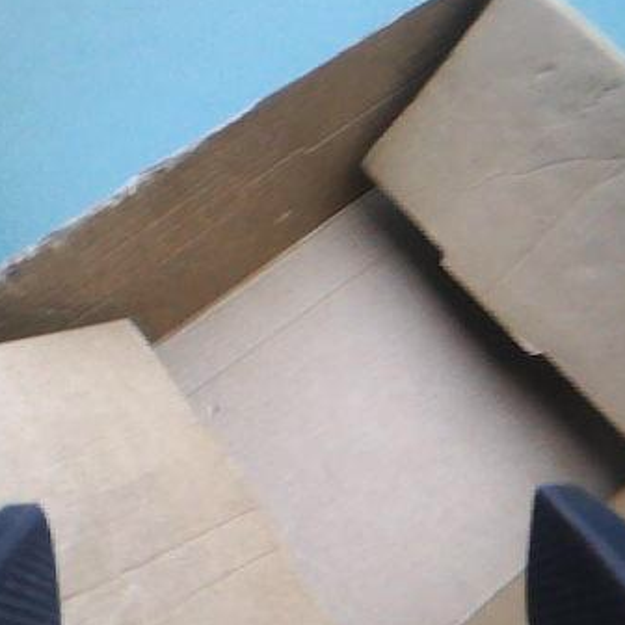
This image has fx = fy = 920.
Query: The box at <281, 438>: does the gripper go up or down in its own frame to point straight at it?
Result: Down.
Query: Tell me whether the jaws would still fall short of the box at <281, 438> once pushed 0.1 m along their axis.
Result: Yes.
